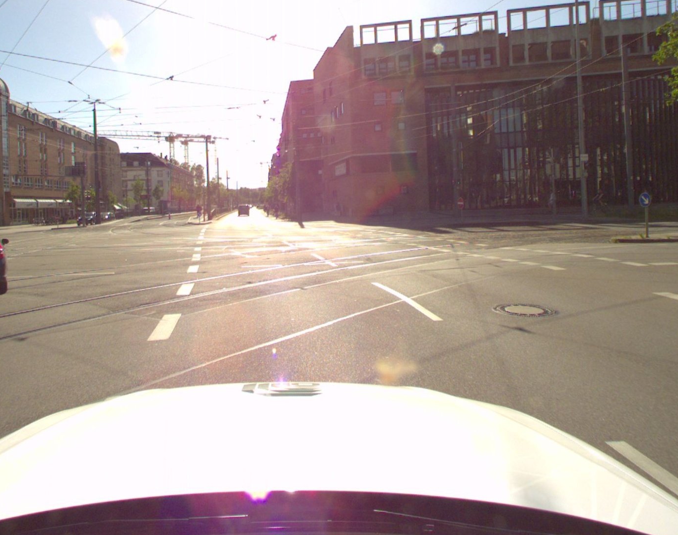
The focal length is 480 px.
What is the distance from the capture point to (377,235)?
70.9 ft

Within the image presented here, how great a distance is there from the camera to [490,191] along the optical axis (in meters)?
48.0

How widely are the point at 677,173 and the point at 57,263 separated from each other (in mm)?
52927

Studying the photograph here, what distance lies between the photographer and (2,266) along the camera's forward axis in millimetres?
8407

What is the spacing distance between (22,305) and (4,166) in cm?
7468

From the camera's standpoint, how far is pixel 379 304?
23.8 ft

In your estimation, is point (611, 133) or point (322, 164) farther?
point (322, 164)

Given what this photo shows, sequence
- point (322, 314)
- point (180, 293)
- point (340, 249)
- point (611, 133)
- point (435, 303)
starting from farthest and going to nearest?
point (611, 133) → point (340, 249) → point (180, 293) → point (435, 303) → point (322, 314)

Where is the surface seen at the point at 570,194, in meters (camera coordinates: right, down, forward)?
(20.87, -6.84, 46.73)

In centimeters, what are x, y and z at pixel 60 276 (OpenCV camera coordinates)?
(-703, 27, 1134)

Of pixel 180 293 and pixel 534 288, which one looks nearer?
pixel 534 288

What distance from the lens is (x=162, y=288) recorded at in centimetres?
935

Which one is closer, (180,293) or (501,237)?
(180,293)

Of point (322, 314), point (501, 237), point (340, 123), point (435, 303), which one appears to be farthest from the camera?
point (340, 123)

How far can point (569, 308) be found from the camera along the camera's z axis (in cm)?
688

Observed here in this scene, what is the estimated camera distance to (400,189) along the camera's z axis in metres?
50.7

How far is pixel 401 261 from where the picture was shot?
12.5 m

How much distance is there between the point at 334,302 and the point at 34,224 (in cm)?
7759

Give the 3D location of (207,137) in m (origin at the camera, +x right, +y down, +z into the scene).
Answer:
(-15.60, -15.05, 53.23)

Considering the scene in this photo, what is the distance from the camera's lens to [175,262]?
44.8 feet

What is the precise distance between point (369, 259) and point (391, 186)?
38.7 meters

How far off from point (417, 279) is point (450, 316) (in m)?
3.05

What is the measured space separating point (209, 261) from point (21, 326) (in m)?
7.65
